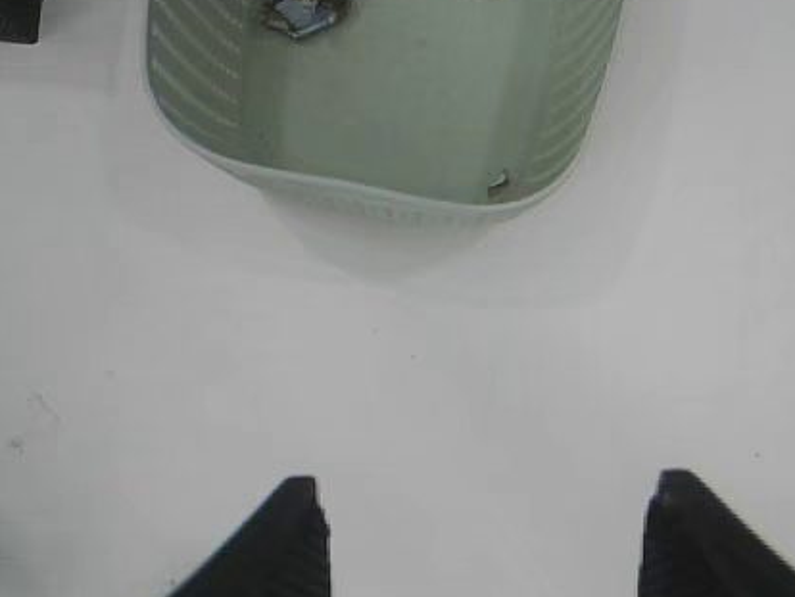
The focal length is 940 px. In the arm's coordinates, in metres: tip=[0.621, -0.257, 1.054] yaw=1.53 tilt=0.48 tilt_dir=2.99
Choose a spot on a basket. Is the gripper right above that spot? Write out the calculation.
Basket: at (390, 73)
Where the gripper would land: (432, 395)
Error right in the picture ≈ -0.018 m
Error up in the picture ≈ 0.137 m
Picture right, in the arm's axes = (cos(yaw), sin(yaw)) = (cos(1.53), sin(1.53)) = (0.041, 0.999)
Picture up, in the arm's axes = (-sin(yaw), cos(yaw)) = (-0.999, 0.041)
Move = error right × picture right + error up × picture up = -0.018 × (0.041, 0.999) + 0.137 × (-0.999, 0.041) = (-0.138, -0.012) m
Target = tip + move = (0.621, -0.257) + (-0.138, -0.012) = (0.483, -0.269) m
Distance to move = √((-0.138)² + (-0.012)²) = 0.139 m
Lined up (within 0.02 m)? 0.139 ≥ 0.02, so no
